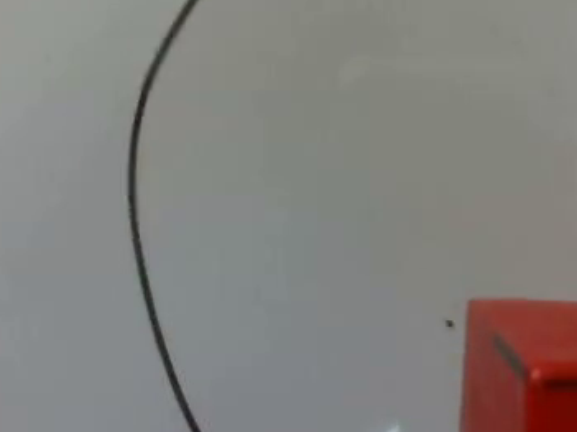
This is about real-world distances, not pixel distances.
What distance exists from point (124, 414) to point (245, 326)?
0.095 feet

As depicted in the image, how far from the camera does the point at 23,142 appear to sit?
0.606ft

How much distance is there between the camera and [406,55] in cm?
17.7

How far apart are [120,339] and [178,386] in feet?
0.046

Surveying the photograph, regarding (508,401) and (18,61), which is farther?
(18,61)

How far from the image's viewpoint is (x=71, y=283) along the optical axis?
0.612 ft

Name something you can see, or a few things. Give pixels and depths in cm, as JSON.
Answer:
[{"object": "circle", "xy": [140, 240], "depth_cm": 18.5}]

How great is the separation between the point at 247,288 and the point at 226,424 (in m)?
0.026

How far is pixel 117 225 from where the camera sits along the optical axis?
18.5 cm

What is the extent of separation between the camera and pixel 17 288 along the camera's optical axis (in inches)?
7.39

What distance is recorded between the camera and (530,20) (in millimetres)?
175

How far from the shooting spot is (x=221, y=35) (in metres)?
0.180

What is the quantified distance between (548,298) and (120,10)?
9.2 centimetres

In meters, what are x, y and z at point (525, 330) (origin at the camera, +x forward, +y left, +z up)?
(0.109, -0.026, -0.013)

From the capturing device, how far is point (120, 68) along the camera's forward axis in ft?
0.596

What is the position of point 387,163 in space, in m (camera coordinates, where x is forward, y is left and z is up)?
(0.179, -0.018, 0.009)

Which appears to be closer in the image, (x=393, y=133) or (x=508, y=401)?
(x=508, y=401)
